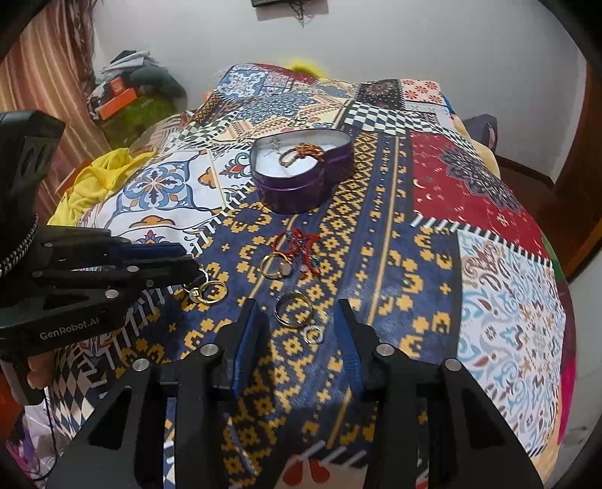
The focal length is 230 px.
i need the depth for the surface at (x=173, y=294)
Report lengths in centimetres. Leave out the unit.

14.6

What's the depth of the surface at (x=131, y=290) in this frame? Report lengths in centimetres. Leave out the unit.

9.6

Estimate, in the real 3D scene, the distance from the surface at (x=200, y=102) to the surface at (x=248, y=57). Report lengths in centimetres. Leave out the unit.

52.6

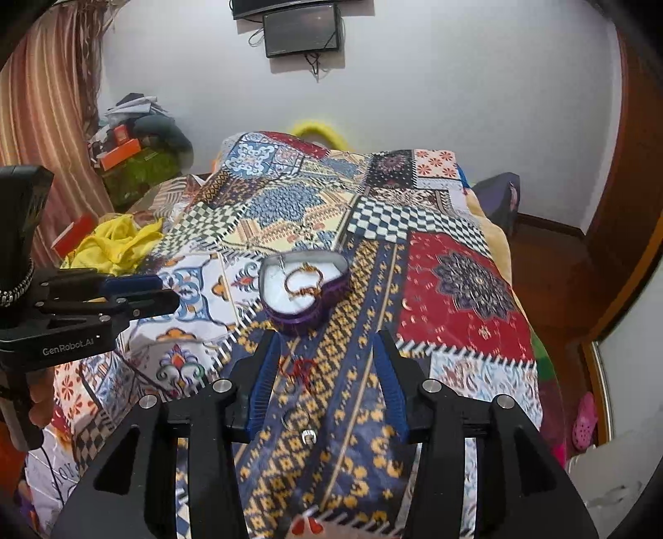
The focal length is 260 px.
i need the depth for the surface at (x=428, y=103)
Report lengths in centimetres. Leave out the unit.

103.3

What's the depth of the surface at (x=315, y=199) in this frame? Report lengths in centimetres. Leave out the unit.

39.3

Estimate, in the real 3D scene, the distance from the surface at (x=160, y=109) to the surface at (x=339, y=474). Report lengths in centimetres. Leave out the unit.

197.6

